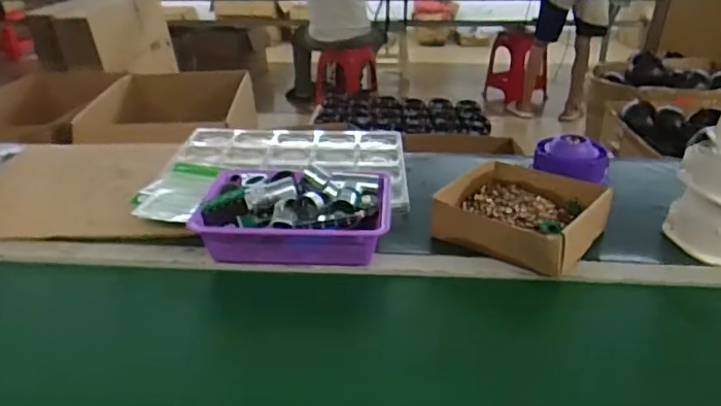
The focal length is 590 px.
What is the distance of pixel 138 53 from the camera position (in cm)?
248.1

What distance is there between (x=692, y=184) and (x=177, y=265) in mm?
764

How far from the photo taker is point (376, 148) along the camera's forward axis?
3.900 feet

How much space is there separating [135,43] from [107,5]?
19.3 cm

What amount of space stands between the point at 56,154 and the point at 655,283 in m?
1.077

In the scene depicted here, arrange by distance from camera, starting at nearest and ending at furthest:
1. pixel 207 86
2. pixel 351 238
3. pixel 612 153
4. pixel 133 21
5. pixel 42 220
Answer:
pixel 351 238 < pixel 42 220 < pixel 612 153 < pixel 207 86 < pixel 133 21

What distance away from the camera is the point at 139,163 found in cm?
114.2

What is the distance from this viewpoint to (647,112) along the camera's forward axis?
5.309ft

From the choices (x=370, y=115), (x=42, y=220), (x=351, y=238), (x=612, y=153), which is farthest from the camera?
(x=370, y=115)

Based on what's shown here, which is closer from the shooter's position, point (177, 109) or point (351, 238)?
point (351, 238)

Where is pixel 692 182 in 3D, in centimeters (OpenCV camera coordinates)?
(48.1, -2.9, 85.8)

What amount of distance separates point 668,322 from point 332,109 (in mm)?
2154

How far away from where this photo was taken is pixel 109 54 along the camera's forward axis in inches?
89.44

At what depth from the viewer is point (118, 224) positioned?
0.955 metres

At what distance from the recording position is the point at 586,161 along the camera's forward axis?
3.382 feet

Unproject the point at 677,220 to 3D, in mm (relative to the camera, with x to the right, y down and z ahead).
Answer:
(470, 25, 880)

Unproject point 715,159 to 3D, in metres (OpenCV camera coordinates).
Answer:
(0.478, -0.059, 0.799)

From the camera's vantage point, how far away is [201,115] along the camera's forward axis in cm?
206.6

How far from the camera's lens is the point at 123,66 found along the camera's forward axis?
91.73 inches

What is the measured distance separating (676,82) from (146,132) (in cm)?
159.5

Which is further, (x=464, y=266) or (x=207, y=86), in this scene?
(x=207, y=86)

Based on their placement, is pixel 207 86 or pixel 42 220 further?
pixel 207 86

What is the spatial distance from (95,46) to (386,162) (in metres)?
1.552
